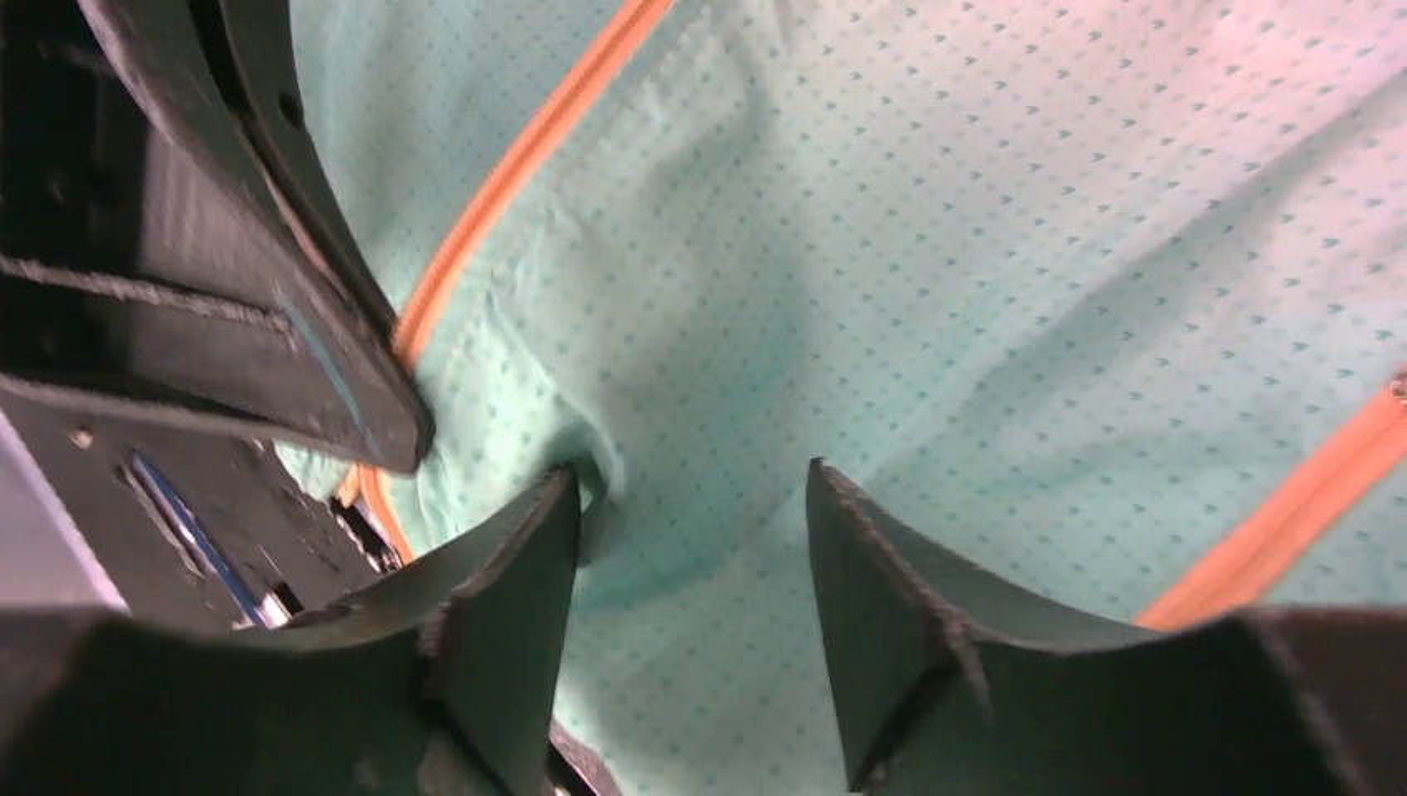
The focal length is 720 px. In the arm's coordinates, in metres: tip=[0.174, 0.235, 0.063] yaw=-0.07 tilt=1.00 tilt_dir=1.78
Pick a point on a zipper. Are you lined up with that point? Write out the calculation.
Zipper: at (1253, 556)
Spot straight below the gripper: (758, 472)
Offset right in the picture ~ 0.109 m
Offset up in the picture ~ -0.015 m
Picture right, in the arm's axes = (cos(yaw), sin(yaw)) = (cos(-0.07), sin(-0.07)) = (0.998, -0.070)
Picture up, in the arm's axes = (-sin(yaw), cos(yaw)) = (0.070, 0.998)
Move = offset right * picture right + offset up * picture up = 0.109 * (0.998, -0.070) + (-0.015) * (0.070, 0.998) = (0.108, -0.023) m
New position = tip + move = (0.174, 0.235) + (0.108, -0.023) = (0.282, 0.212) m
Distance to move = sqrt(0.108**2 + (-0.023)**2) = 0.110 m
Lined up (within 0.02 m)? 0.110 >= 0.02, so no
